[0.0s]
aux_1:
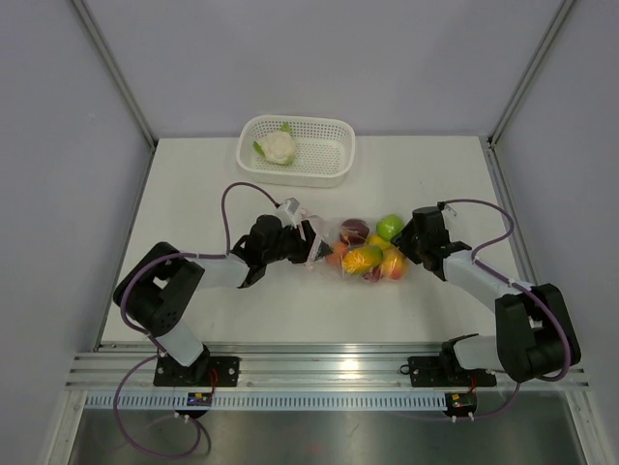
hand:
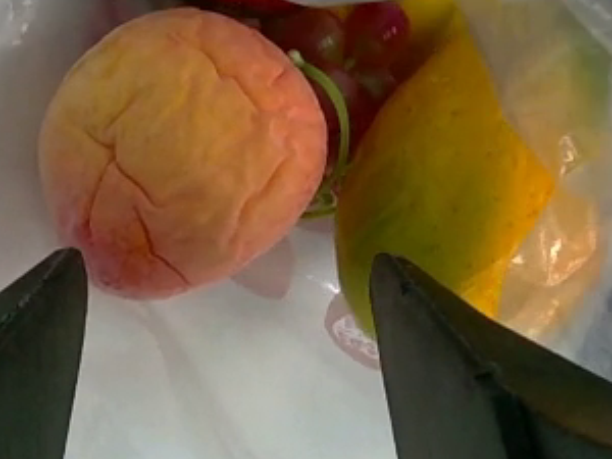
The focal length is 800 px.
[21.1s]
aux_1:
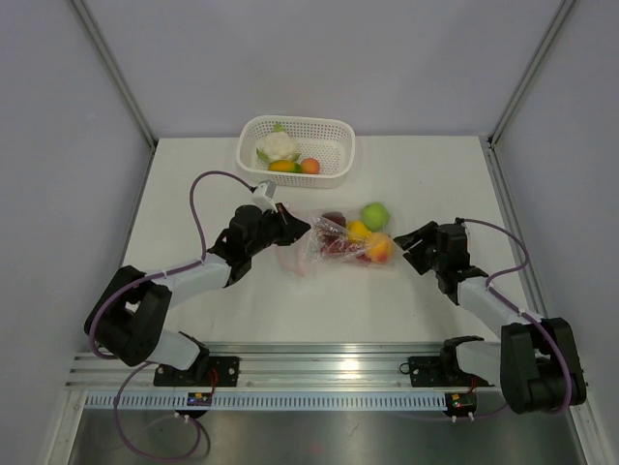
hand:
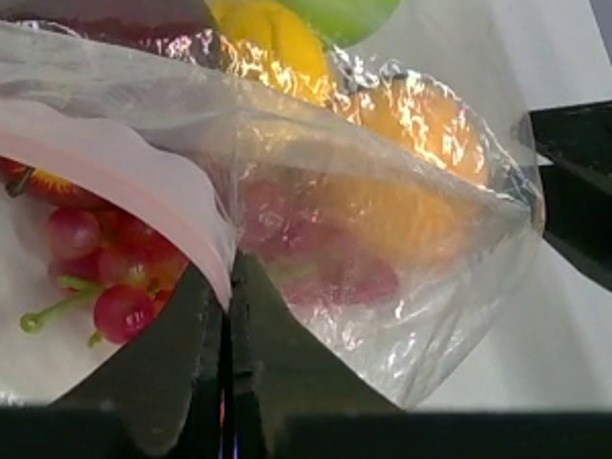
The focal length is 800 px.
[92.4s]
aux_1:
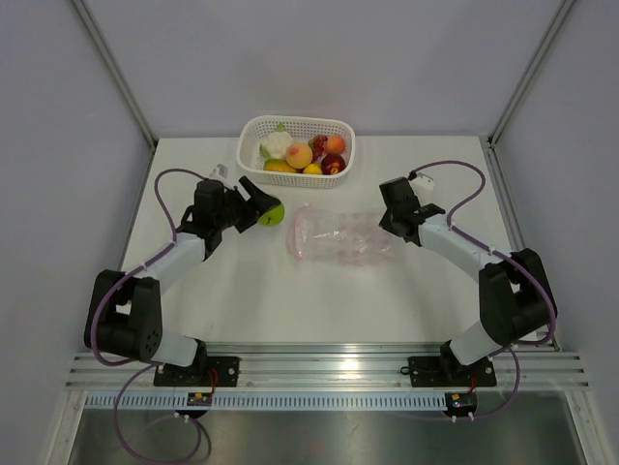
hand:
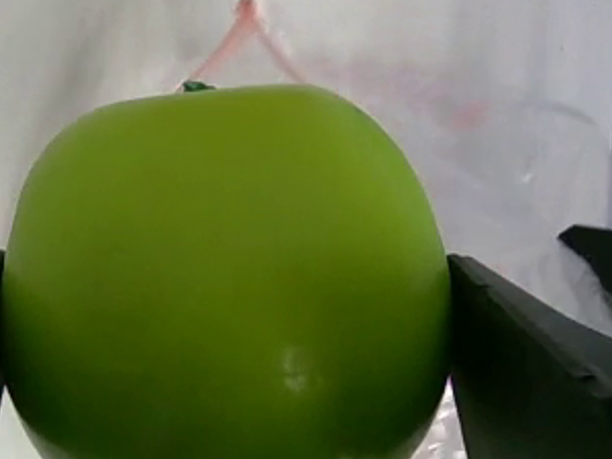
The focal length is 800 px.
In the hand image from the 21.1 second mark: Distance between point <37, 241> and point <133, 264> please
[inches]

About 1.4 inches apart.

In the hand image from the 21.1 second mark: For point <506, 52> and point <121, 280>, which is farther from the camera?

Point <506, 52> lies farther out.

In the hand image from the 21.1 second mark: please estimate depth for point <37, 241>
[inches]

The depth is 10.4 inches.

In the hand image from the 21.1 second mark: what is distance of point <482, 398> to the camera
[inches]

That's 17.2 inches.

